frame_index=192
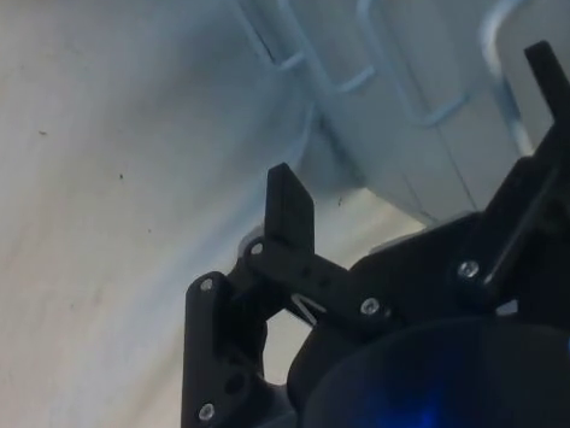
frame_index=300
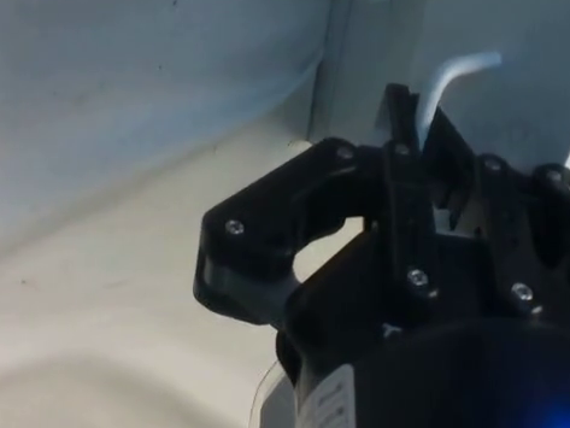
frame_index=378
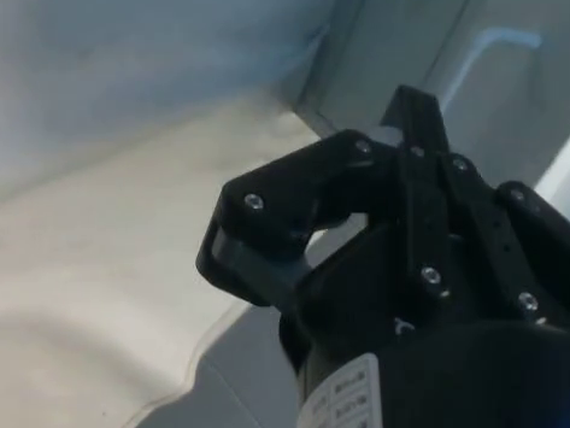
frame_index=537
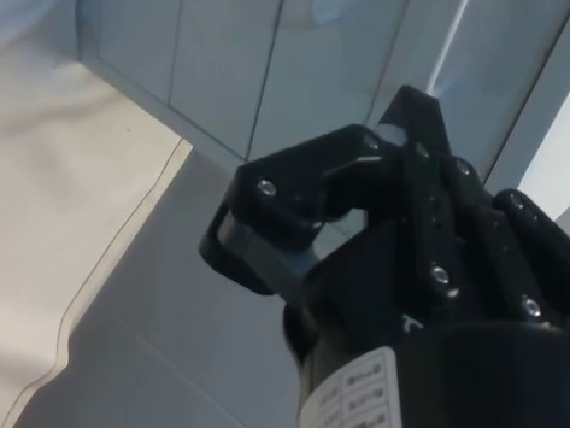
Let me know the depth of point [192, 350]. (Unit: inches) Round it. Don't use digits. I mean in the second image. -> twenty-seven inches
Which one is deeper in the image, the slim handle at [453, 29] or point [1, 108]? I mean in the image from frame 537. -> point [1, 108]
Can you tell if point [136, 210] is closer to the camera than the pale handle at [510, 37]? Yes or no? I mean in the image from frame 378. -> no
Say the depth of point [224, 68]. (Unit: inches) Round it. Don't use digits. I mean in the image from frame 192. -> nineteen inches
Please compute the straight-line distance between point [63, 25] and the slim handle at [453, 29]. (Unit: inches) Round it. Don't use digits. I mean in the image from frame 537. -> twelve inches
